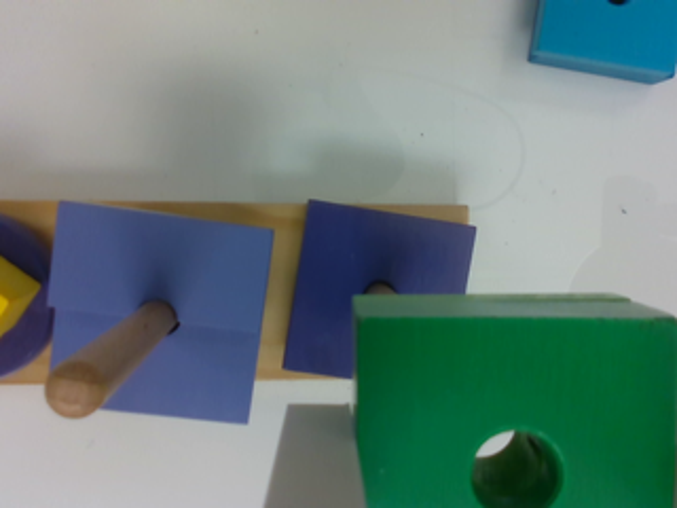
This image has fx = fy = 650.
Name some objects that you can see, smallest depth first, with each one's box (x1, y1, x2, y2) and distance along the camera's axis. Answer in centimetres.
- purple square block: [49, 203, 273, 423], 23.3 cm
- blue block: [51, 311, 258, 423], 24.7 cm
- yellow block: [0, 256, 40, 337], 26.2 cm
- purple round block: [0, 216, 53, 377], 28.6 cm
- purple square block: [283, 201, 476, 379], 29.3 cm
- blue block: [529, 0, 677, 83], 30.9 cm

